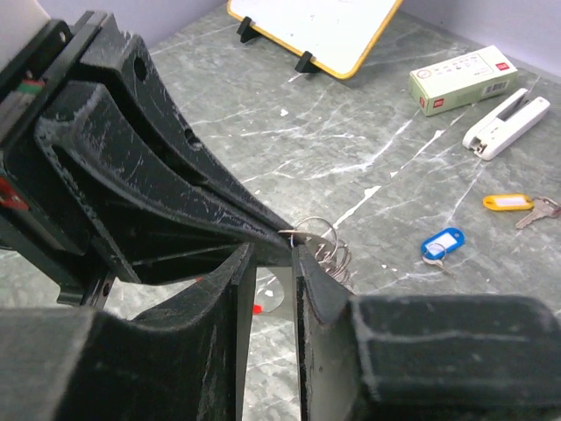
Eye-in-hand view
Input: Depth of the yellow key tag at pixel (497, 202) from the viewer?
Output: About 36.3 cm
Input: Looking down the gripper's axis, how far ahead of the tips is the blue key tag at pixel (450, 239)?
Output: About 11.9 cm
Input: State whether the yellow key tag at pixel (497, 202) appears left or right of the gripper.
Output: Right
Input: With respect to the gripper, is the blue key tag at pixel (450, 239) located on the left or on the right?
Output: Right
